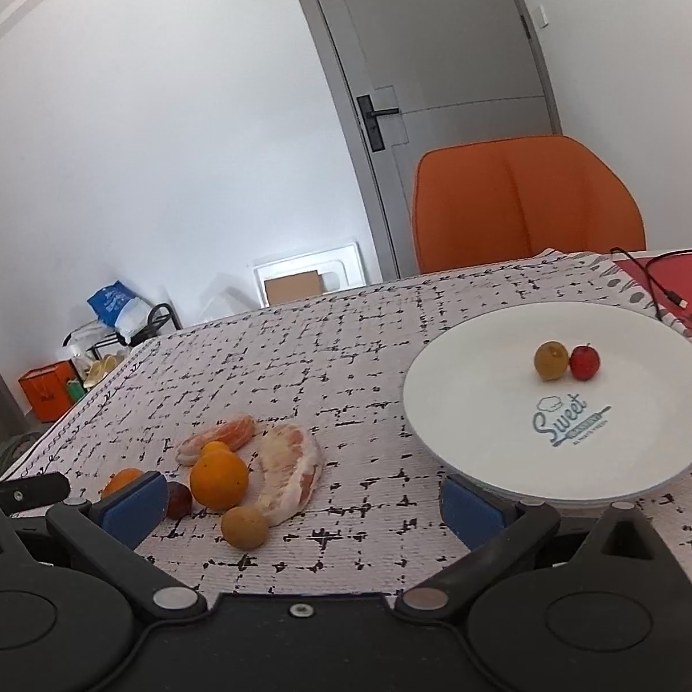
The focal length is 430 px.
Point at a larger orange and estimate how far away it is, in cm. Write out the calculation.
Position in the image: (218, 474)
Edges: (192, 467), (245, 491)
Apparent size = sqrt((245 - 192)^2 + (491 - 467)^2) = 58 px
Real size ≈ 3.7 cm
Depth = focal length * real size / apparent size = 430 * 3.7 / 58 = 27.4 cm
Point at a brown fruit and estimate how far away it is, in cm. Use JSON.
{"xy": [551, 358], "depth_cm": 25.6}
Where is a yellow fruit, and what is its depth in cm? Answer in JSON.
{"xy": [243, 526], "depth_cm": 22.4}
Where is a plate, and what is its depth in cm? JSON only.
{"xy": [614, 435], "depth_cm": 20.1}
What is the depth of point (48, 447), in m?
0.417
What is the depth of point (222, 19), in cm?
128.3
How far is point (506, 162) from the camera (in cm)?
68.7
